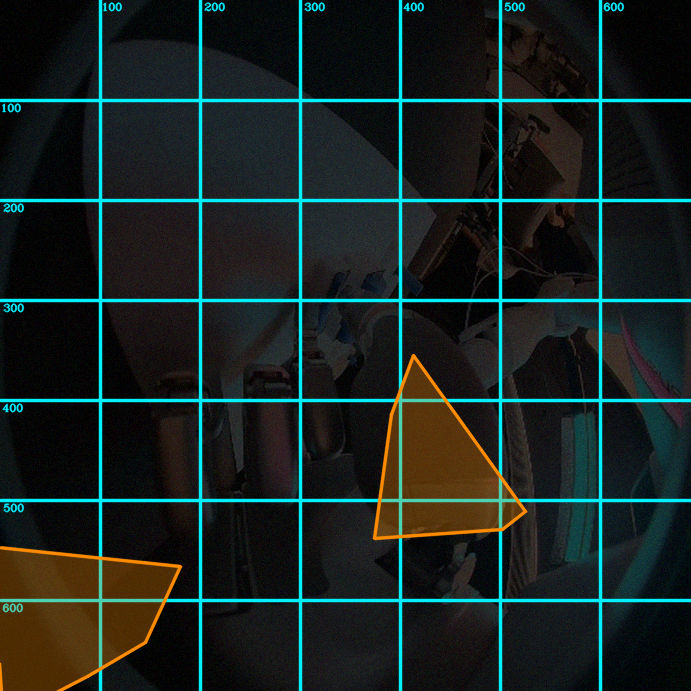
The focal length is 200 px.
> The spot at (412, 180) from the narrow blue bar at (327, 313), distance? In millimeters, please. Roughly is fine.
124 millimeters.
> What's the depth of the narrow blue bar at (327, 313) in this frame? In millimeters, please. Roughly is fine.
146 millimeters.
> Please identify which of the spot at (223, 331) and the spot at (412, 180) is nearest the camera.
The spot at (223, 331).
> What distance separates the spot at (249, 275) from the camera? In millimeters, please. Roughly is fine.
81 millimeters.
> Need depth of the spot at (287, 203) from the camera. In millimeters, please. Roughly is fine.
72 millimeters.
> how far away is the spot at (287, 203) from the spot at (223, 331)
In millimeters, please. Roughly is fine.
58 millimeters.
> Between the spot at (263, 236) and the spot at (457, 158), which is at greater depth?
The spot at (457, 158).
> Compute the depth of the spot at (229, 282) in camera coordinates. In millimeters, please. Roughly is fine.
74 millimeters.
